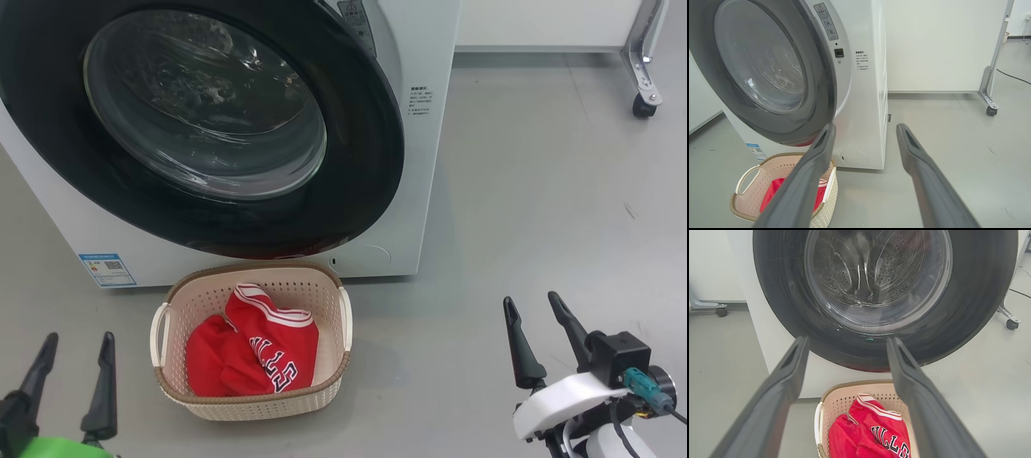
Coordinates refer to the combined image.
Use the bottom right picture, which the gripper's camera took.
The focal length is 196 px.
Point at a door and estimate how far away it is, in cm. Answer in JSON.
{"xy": [779, 269], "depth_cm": 40.1}
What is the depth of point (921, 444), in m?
0.063
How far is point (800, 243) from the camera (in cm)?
38.8
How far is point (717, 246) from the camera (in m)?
1.003
